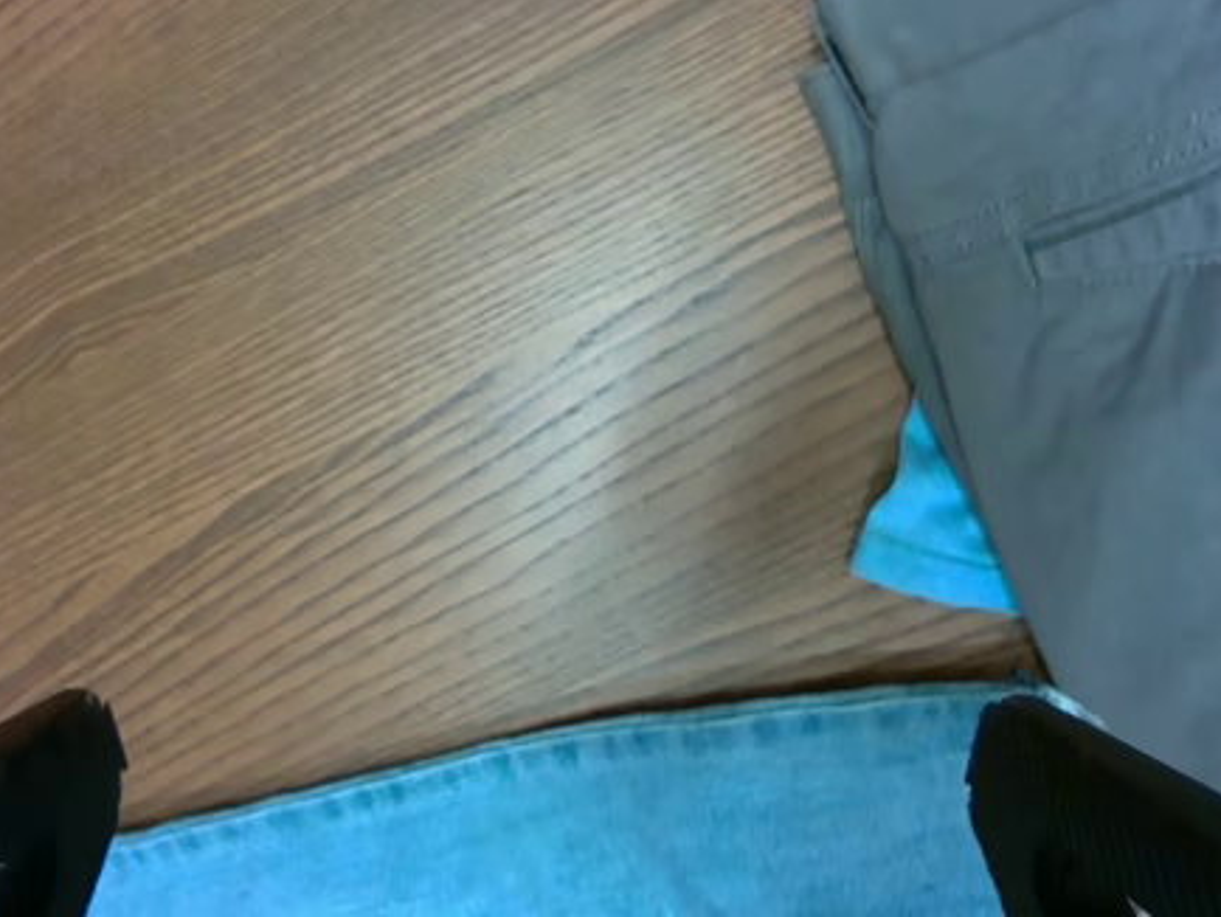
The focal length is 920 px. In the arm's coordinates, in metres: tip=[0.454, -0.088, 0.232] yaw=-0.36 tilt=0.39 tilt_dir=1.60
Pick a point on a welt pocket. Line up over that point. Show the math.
Welt pocket: pixel (1174, 271)
Going straight down, the gripper lands at: (649, 458)
Error right in the image ≈ 0.157 m
Error up in the image ≈ 0.063 m
Image right, in the arm's axes = (cos(yaw), sin(yaw)) = (cos(-0.36), sin(-0.36)) = (0.936, -0.352)
Image up, in the arm's axes = (-sin(yaw), cos(yaw)) = (0.352, 0.936)
Move = error right × image right + error up × image up = 0.157 × (0.936, -0.352) + 0.063 × (0.352, 0.936) = (0.169, 0.004) m
Target = tip + move = (0.454, -0.088) + (0.169, 0.004) = (0.623, -0.084) m
Length of the move = √(0.169² + 0.004²) = 0.169 m
Lined up to begin with (within 0.02 m)? 0.169 ≥ 0.02, so no
